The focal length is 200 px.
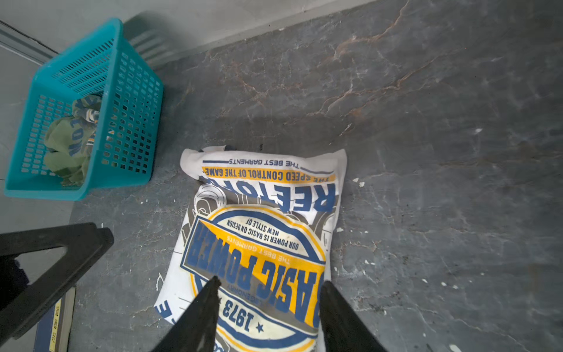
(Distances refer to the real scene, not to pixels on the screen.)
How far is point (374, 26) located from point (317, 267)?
26.9 centimetres

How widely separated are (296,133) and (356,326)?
0.216 m

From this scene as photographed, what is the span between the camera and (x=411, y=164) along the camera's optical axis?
197 millimetres

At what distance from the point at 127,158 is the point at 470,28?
1.485ft

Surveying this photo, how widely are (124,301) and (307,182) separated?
0.373m

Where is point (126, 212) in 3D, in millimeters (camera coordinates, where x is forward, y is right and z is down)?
(378, -274, 65)

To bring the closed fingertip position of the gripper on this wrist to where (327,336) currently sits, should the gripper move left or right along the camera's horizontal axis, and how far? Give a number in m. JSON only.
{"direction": "right", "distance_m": 0.024}

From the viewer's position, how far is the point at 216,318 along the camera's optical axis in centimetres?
8.9

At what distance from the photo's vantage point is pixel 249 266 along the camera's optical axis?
22.2 cm

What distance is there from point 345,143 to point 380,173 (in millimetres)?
48

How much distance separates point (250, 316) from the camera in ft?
0.681

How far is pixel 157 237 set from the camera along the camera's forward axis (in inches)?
13.02

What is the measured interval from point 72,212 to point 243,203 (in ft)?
1.602

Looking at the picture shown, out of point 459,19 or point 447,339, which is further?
point 459,19

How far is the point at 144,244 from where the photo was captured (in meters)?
0.341

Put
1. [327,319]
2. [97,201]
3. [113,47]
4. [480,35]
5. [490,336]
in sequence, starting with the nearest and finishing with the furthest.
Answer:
1. [327,319]
2. [490,336]
3. [480,35]
4. [113,47]
5. [97,201]

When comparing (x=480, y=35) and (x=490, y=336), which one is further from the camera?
(x=480, y=35)

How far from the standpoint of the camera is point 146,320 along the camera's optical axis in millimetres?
310

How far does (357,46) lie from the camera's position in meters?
0.241

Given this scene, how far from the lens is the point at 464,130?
184 mm

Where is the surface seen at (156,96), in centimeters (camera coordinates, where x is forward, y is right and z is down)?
(36.7, -21.1, -13.8)

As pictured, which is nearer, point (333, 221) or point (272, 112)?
point (333, 221)

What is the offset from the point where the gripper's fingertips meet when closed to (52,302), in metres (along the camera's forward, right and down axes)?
(0.009, -0.113, 0.012)

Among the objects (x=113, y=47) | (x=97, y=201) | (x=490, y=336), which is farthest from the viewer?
(x=97, y=201)

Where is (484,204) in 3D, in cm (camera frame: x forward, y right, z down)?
(17.0, 18.4, 2.3)

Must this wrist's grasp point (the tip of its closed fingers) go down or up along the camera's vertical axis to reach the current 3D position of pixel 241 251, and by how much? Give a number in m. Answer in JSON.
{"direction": "down", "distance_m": 0.032}

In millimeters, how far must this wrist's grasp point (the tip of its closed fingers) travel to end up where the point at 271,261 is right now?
127
